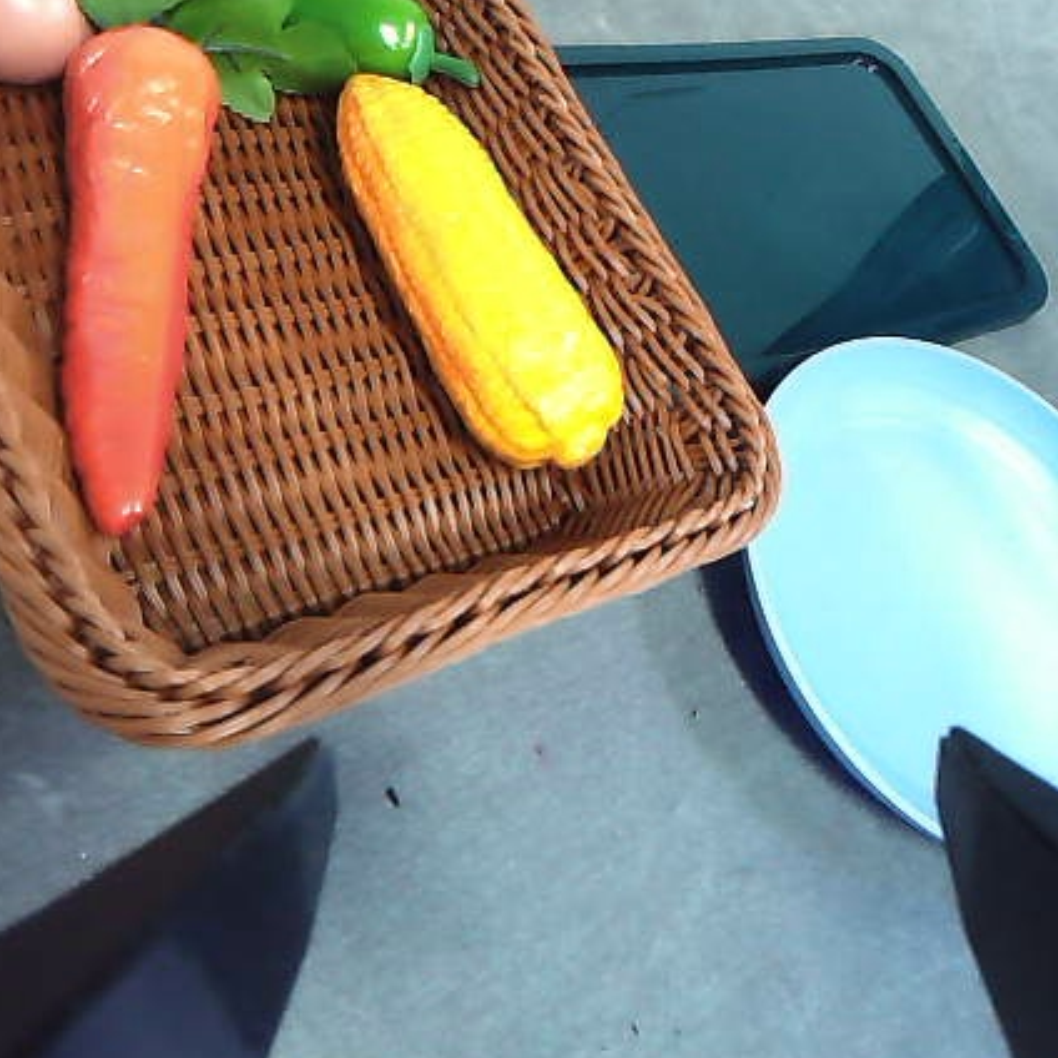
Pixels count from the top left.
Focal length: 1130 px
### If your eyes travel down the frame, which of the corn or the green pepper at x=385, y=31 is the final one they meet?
The corn.

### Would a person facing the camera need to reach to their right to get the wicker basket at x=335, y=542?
Yes.

